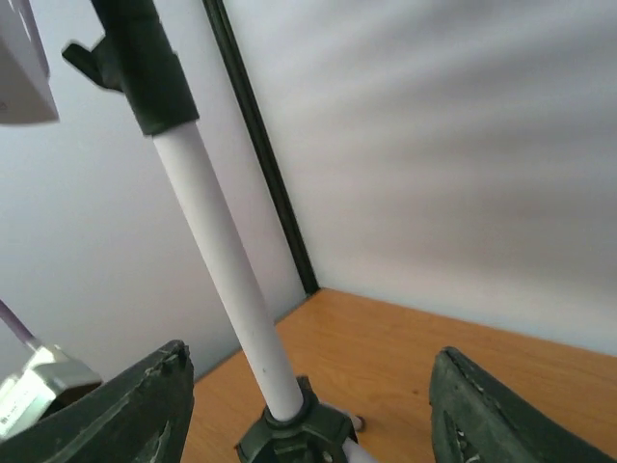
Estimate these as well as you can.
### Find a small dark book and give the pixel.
There isn't a small dark book in this view.

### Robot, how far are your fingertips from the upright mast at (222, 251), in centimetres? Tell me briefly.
Right now, the upright mast at (222, 251) is 9.0 cm from the gripper tips.

